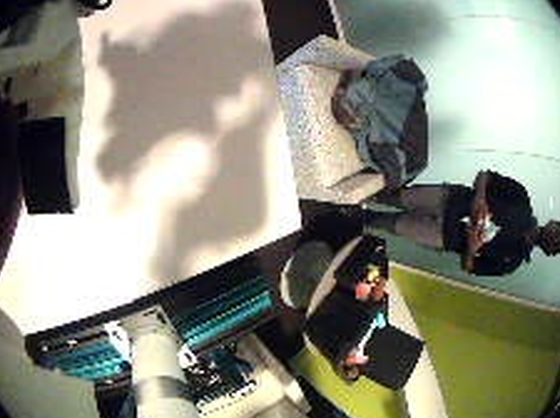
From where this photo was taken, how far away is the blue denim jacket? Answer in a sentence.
Looking through the camera, the blue denim jacket is about 923 millimetres away.
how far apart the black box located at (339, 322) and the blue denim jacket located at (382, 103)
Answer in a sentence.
Going straight from the black box located at (339, 322) to the blue denim jacket located at (382, 103) covers 1237 millimetres.
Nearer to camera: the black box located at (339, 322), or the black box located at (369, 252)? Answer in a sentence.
Of the black box located at (339, 322) and the black box located at (369, 252), nearest the camera position is the black box located at (339, 322).
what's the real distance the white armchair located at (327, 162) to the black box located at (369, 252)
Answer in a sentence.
The distance separating the white armchair located at (327, 162) and the black box located at (369, 252) is roughly 563 millimetres.
